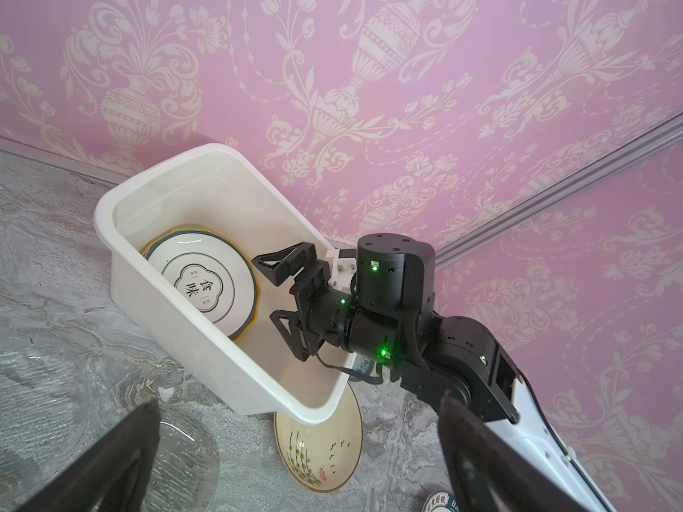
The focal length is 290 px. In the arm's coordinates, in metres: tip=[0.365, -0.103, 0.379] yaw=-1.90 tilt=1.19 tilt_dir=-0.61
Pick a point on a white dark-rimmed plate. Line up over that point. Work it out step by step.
White dark-rimmed plate: at (203, 284)
Where the gripper would land: (122, 464)
Offset right in the picture ≈ 0.042 m
Offset up in the picture ≈ 0.221 m
Picture right, in the arm's axes = (cos(yaw), sin(yaw)) = (cos(-1.90), sin(-1.90)) = (-0.323, -0.946)
Picture up, in the arm's axes = (-sin(yaw), cos(yaw)) = (0.946, -0.323)
Move = offset right · picture right + offset up · picture up = 0.042 · (-0.323, -0.946) + 0.221 · (0.946, -0.323) = (0.196, -0.111) m
New position = tip + move = (0.365, -0.103) + (0.196, -0.111) = (0.561, -0.214) m
Distance to move = √(0.196² + (-0.111)²) = 0.225 m
Lined up before the move (within 0.02 m)? 0.225 ≥ 0.02, so no
